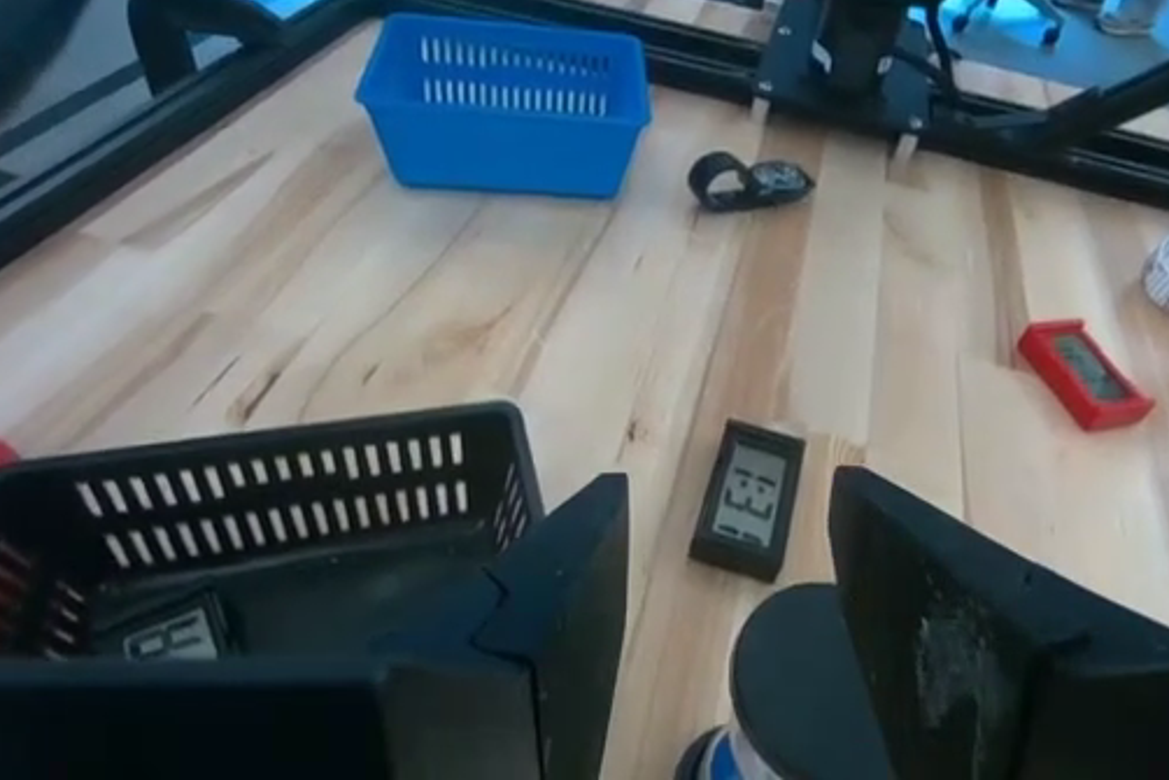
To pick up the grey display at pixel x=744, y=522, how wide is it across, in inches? 0.9 inches
